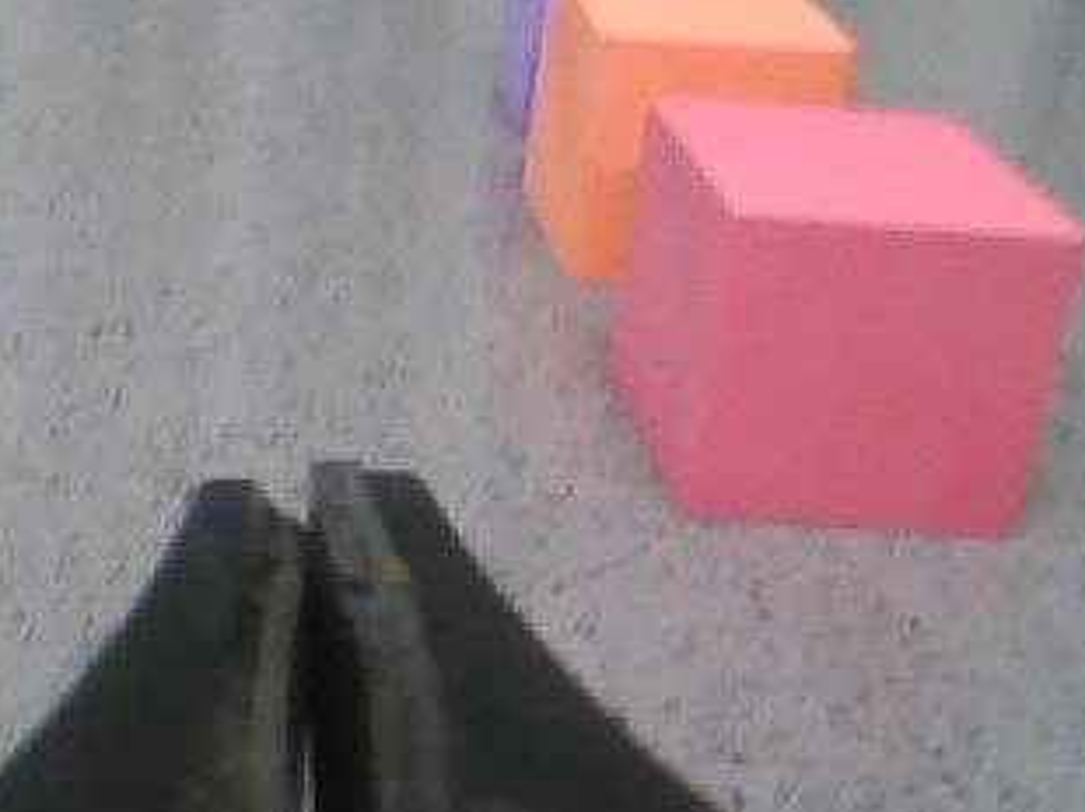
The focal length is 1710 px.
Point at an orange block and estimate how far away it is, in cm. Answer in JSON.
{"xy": [635, 40], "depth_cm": 37.7}
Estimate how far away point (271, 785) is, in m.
0.085
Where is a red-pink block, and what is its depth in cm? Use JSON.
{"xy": [845, 302], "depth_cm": 29.0}
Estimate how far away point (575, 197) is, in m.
0.397
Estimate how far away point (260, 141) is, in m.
0.471
